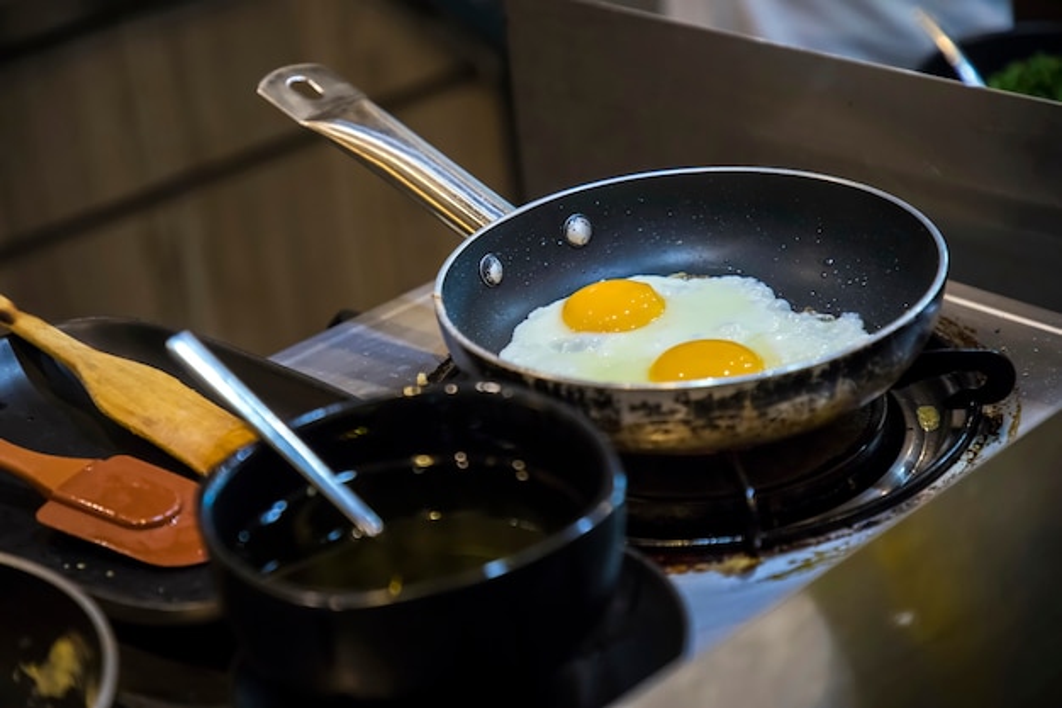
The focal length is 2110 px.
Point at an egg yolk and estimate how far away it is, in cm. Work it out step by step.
Pixel: (704, 360)
Edge pixels: (650, 367), (759, 357)
Apparent span = sqrt((759 - 650)^2 + (367 - 357)^2) = 109 px
Actual span: about 4.1 cm
Distance from the camera = focal length * actual span / apparent span = 2110 * 4.1 / 109 = 79.4 cm
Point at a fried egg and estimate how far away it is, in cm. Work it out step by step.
Pixel: (676, 330)
Edge pixels: (513, 337), (862, 326)
Apparent span = sqrt((862 - 513)^2 + (337 - 326)^2) = 349 px
Actual span: about 13.8 cm
Distance from the camera = focal length * actual span / apparent span = 2110 * 13.8 / 349 = 83.4 cm
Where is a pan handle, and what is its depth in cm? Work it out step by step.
Pixel: (384, 143)
Edge pixels: (272, 72), (499, 218)
Apparent span = sqrt((499 - 272)^2 + (218 - 72)^2) = 270 px
Actual span: about 11.5 cm
Distance from the camera = focal length * actual span / apparent span = 2110 * 11.5 / 270 = 89.9 cm
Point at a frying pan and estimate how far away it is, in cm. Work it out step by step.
Pixel: (660, 238)
Edge pixels: (258, 90), (925, 340)
Apparent span = sqrt((925 - 258)^2 + (340 - 90)^2) = 712 px
Actual span: about 29.1 cm
Distance from the camera = focal length * actual span / apparent span = 2110 * 29.1 / 712 = 86.2 cm
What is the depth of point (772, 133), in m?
1.057
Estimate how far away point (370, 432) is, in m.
0.699
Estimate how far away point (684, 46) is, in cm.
108.5
